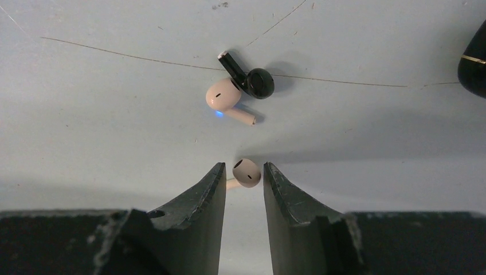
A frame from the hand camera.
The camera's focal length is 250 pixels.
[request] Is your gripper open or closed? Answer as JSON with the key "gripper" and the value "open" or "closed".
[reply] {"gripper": "open"}
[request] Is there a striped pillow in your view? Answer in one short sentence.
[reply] No, there is no striped pillow in view.
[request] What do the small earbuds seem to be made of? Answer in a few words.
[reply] Mostly hard plastic
